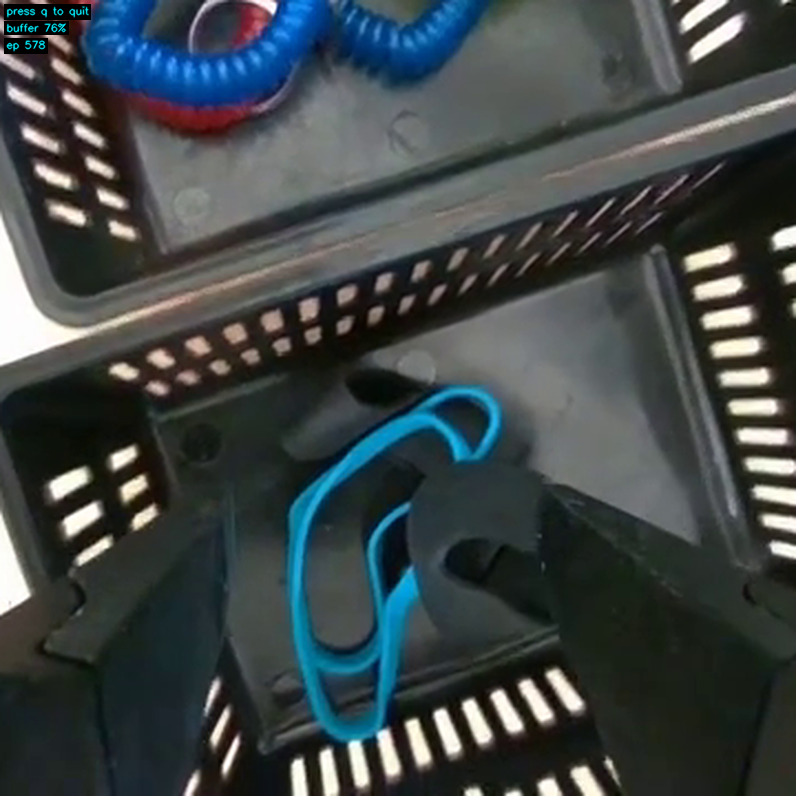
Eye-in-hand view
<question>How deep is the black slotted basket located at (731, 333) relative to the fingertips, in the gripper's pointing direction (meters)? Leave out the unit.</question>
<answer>0.056</answer>
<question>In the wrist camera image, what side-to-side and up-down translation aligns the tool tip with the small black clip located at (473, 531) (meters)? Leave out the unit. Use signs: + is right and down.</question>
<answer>(0.019, 0.020)</answer>
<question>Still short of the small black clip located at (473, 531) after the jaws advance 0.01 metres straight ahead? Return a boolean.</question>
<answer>true</answer>
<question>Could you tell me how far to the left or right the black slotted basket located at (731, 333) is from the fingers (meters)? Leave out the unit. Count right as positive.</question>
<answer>0.078</answer>
